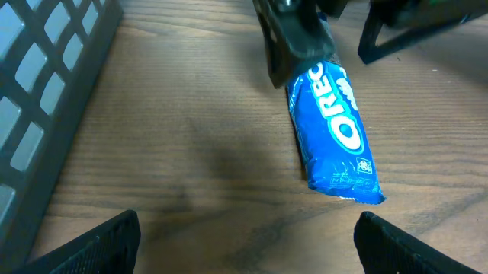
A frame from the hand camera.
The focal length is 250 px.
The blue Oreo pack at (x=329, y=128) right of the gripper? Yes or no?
yes
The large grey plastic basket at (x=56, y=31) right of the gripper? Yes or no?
no
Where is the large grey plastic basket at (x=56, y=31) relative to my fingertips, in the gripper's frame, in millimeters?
112 mm to the left, 65 mm up, 88 mm forward
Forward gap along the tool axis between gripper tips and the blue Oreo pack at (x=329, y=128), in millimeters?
97 mm
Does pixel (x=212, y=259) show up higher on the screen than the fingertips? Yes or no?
no
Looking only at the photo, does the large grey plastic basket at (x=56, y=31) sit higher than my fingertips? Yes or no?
yes
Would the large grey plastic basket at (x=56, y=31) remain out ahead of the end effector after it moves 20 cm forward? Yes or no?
no
